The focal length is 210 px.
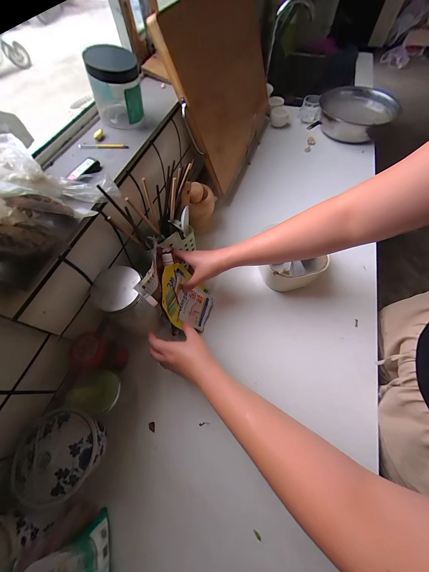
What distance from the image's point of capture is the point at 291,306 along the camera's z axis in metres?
0.527

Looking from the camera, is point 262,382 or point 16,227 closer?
point 16,227

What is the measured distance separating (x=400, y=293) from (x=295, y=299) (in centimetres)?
135.9

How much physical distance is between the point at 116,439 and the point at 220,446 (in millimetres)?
197

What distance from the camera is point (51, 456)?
1.019 feet

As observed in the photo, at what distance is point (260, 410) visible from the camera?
281 millimetres

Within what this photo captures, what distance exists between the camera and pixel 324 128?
813 mm

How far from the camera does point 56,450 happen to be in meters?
0.316

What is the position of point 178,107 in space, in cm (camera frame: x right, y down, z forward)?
(-8.1, -39.9, 47.8)

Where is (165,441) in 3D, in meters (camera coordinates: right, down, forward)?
(-0.095, 0.301, 0.414)

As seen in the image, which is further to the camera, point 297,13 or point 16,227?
point 297,13

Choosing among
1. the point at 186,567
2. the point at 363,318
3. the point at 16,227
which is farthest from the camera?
the point at 363,318

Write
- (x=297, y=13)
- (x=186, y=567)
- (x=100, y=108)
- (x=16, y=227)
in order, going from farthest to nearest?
(x=297, y=13) > (x=100, y=108) > (x=186, y=567) > (x=16, y=227)

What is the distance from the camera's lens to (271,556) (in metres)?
0.335

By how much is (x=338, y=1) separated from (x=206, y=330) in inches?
76.66

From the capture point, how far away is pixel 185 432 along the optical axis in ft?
1.373

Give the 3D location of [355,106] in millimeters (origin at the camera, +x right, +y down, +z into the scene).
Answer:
(527, -667, 797)

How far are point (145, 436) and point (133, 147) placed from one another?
546 millimetres

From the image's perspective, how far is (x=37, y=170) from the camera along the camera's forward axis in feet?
0.969

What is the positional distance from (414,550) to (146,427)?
397 millimetres

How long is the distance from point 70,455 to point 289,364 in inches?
16.64

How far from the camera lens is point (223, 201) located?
2.134 ft

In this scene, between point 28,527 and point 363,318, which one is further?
point 363,318
